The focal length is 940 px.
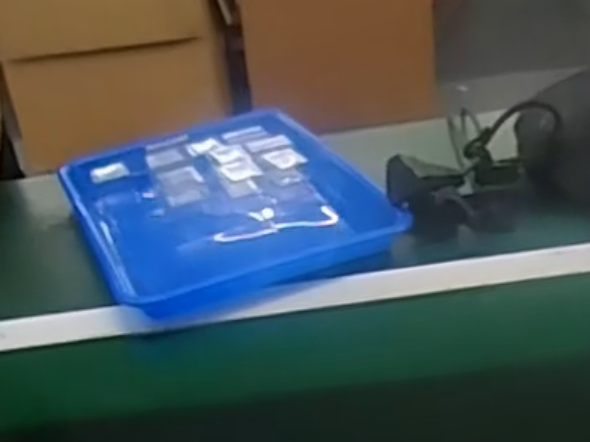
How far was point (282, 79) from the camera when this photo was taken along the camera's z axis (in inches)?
108.98

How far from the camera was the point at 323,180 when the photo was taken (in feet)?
2.95

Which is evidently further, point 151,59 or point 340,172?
point 151,59

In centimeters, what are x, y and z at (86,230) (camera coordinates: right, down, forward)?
(-18.3, 0.8, 82.0)

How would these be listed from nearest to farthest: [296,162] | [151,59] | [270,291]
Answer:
[270,291], [296,162], [151,59]

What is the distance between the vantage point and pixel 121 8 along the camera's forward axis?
2.68 meters

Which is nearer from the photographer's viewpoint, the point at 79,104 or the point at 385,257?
the point at 385,257

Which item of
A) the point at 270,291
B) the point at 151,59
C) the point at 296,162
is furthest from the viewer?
the point at 151,59

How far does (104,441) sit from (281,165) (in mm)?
323

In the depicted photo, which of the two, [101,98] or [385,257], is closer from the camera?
[385,257]

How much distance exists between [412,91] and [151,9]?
779 millimetres

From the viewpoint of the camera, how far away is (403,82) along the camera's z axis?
2.76 meters

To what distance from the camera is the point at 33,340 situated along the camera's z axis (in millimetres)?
716

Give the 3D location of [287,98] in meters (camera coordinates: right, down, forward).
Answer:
(-0.024, -0.356, 2.784)

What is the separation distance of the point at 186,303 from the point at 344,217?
0.21 metres

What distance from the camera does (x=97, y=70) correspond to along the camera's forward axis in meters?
2.77

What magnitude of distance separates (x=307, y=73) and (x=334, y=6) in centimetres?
20.1

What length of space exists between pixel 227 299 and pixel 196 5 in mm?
1978

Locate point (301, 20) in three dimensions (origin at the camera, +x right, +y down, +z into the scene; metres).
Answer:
(0.016, -0.568, 2.712)

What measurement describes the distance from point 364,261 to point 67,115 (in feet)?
7.06

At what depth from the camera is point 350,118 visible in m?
2.82

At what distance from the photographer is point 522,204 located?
2.645 ft

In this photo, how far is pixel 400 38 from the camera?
2719 mm
